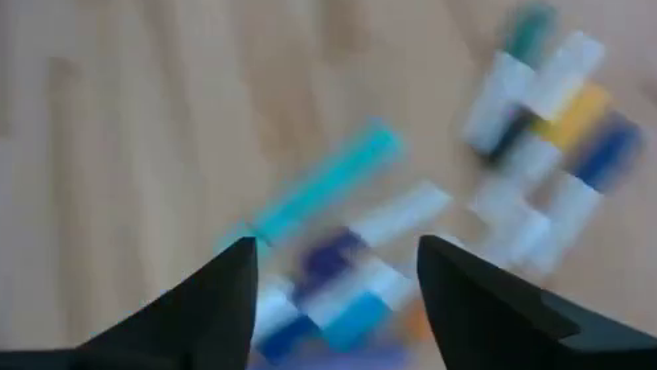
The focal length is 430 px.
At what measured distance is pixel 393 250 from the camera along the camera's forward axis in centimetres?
23.6

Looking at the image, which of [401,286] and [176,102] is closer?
[401,286]

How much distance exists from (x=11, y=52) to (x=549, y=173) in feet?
1.332

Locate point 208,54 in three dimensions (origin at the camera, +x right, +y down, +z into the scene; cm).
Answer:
(-8.3, -8.9, 29.1)

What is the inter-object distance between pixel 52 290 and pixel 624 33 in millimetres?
381

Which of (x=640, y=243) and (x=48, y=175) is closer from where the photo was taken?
(x=640, y=243)

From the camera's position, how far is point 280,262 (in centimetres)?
25.0

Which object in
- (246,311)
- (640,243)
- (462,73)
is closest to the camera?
(246,311)

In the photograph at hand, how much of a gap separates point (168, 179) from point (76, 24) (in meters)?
0.162

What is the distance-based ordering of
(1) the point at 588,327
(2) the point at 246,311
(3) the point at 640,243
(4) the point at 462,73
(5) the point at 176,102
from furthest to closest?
(5) the point at 176,102
(4) the point at 462,73
(3) the point at 640,243
(2) the point at 246,311
(1) the point at 588,327

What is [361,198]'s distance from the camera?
0.246m

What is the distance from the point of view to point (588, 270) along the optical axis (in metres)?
0.215

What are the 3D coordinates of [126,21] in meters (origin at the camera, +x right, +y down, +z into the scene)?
(-0.153, -0.123, 0.315)

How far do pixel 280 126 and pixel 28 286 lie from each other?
0.696ft

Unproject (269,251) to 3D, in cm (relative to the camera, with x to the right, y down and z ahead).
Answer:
(-3.5, 3.9, 25.3)

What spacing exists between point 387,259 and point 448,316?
0.146 metres

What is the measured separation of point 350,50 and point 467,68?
0.069 metres

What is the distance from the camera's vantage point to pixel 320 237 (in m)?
0.245

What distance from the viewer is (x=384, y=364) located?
0.225 metres

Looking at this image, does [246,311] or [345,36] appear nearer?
[246,311]

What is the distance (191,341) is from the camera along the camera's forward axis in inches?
2.30

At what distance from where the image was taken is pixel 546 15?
0.243 meters

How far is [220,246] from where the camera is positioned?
0.262m
